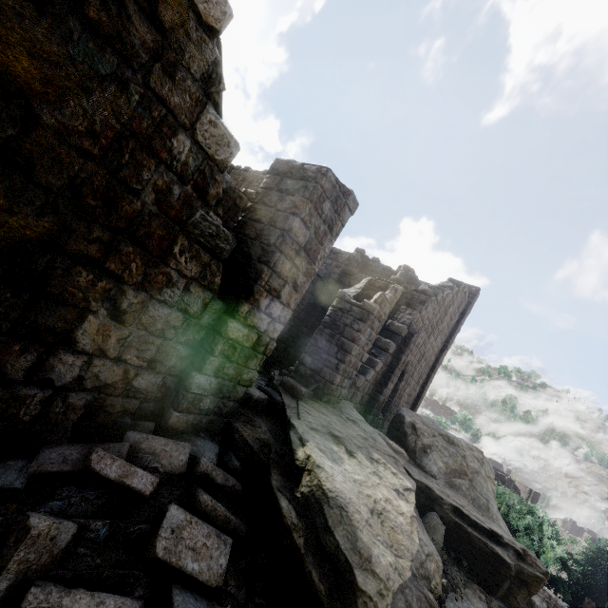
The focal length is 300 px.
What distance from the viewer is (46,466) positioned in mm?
3293

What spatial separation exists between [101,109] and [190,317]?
2.67 m

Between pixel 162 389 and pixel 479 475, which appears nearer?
pixel 162 389

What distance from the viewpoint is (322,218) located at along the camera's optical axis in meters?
5.54

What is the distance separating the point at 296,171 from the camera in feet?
18.0

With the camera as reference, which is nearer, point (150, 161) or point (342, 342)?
point (150, 161)

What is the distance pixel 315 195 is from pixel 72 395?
4.48 metres

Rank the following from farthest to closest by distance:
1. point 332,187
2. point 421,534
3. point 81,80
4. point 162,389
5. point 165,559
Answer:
point 421,534 → point 332,187 → point 162,389 → point 165,559 → point 81,80

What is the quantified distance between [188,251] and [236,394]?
9.15 ft

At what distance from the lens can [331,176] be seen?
5.28 m

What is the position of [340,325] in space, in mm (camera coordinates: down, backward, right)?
(642, -9133, 1099)

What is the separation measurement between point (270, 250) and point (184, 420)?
304cm

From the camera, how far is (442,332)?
19609mm

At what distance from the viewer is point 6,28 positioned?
2281 millimetres

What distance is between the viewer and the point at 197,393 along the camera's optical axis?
480 centimetres

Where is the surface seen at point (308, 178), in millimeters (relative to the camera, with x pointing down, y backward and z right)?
(-2190, -5289, 74)

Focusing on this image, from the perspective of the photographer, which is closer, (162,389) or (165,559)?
(165,559)

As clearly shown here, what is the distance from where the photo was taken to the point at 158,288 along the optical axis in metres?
4.02

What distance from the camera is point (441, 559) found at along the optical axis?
8.63 meters

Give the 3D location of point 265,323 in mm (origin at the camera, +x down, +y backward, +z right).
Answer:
(348, -5434, -688)

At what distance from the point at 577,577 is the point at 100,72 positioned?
2231 inches

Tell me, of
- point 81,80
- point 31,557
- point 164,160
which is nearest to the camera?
point 31,557

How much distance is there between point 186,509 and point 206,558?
2.26ft
